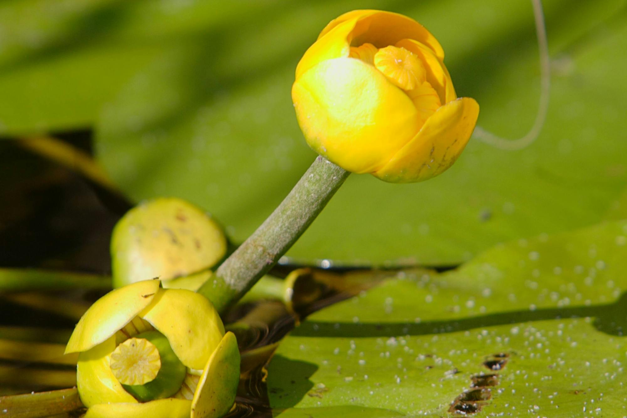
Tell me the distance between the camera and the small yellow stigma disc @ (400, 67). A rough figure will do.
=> 18 centimetres from the camera.
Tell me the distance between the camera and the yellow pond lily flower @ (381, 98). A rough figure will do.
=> 18 centimetres from the camera.
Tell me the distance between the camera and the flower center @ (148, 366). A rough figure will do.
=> 19 centimetres from the camera.
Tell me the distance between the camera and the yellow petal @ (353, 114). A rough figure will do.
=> 18 centimetres from the camera.
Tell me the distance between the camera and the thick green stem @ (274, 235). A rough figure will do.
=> 20 centimetres from the camera.
